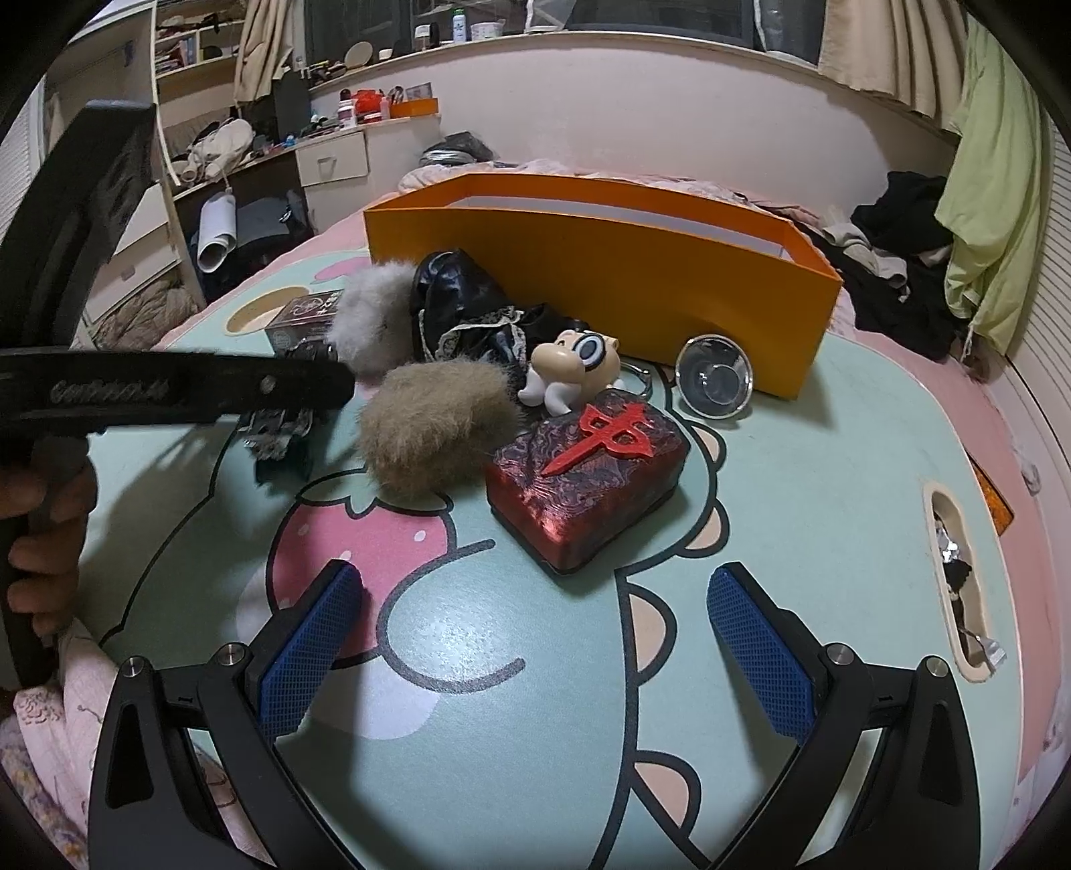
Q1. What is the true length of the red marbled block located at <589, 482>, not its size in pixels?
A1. 5.9 centimeters.

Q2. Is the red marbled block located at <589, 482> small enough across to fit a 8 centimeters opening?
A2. Yes.

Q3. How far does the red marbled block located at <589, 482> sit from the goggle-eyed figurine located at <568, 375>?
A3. 4.5 centimeters.

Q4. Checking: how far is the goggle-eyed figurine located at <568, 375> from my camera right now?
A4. 13.8 centimeters.

